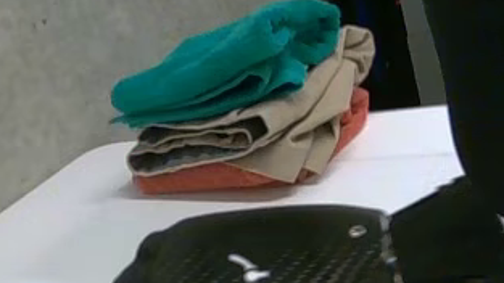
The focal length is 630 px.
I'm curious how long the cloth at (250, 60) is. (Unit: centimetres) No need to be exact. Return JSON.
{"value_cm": 24}
